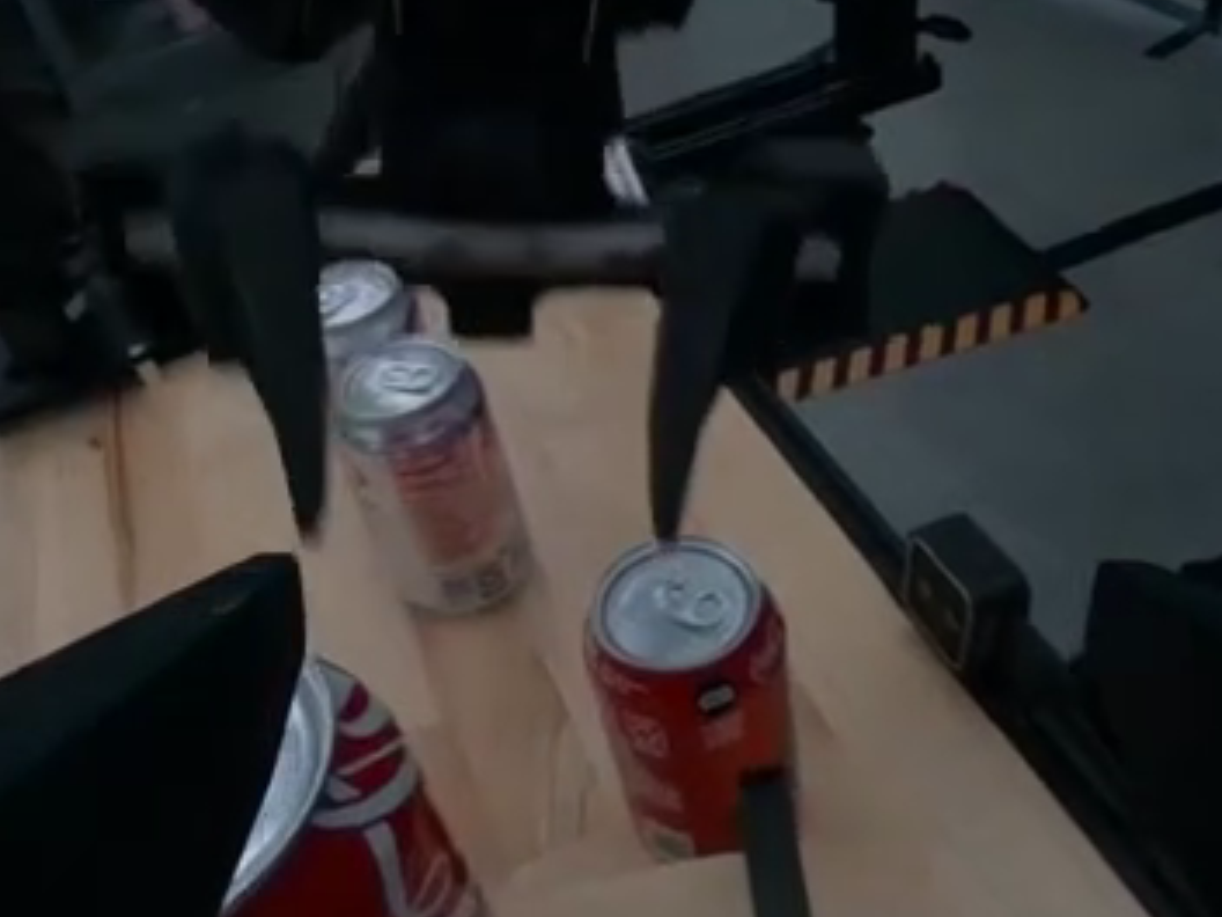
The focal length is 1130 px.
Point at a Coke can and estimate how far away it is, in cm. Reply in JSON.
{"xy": [432, 481], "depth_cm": 47.3}
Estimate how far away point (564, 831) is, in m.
0.437
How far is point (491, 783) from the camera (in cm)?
45.9
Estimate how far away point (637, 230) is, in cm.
27.6
